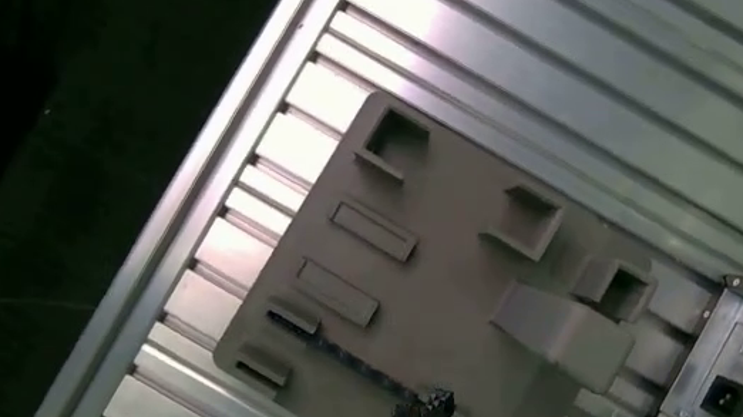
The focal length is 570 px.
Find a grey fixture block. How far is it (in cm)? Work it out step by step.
Position in the image: (558, 328)
Edge pixels: (545, 360), (581, 303)
Apparent span = sqrt((581 - 545)**2 + (360 - 303)**2) = 67 px
Physical span ~ 2.8 cm
Distance = focal length * physical span / apparent span = 570 * 2.8 / 67 = 23.8 cm
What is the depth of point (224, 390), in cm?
36.7
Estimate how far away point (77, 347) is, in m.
0.37
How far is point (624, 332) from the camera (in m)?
0.23
